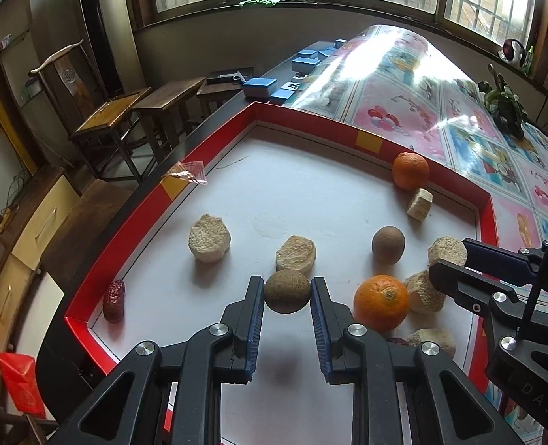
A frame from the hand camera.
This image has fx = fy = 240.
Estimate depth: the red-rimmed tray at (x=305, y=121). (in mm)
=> The red-rimmed tray at (x=305, y=121) sits 226 millimetres from the camera.
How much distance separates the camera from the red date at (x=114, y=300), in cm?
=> In camera coordinates, the red date at (x=114, y=300) has a depth of 13.1 centimetres.
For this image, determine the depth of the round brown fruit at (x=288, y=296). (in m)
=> In camera coordinates, the round brown fruit at (x=288, y=296) has a depth of 0.110 metres.
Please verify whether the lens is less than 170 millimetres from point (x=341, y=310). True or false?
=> true
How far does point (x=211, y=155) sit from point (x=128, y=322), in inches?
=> From point (x=128, y=322) to point (x=211, y=155) it is 6.0 inches.
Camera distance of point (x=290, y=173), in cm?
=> The range from the camera to point (x=290, y=173) is 20.8 centimetres.
